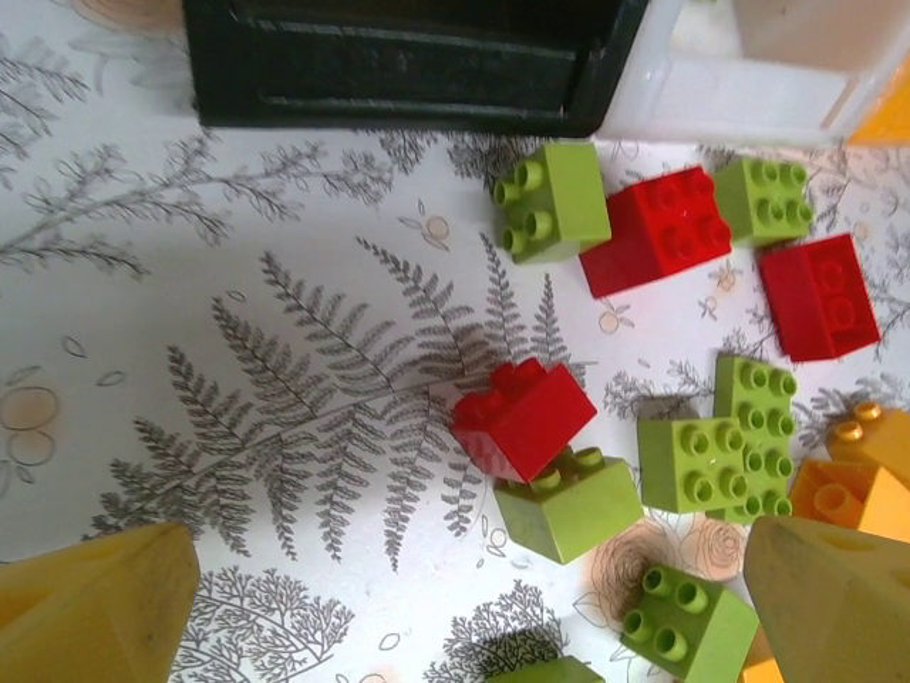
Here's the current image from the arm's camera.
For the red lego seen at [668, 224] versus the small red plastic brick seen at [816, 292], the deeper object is the small red plastic brick.
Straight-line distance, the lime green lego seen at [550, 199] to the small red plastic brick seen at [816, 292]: 12.8 centimetres.
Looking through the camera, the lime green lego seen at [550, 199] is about 17.0 centimetres away.
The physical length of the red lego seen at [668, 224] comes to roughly 4.6 centimetres.
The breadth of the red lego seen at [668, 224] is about 2.9 centimetres.
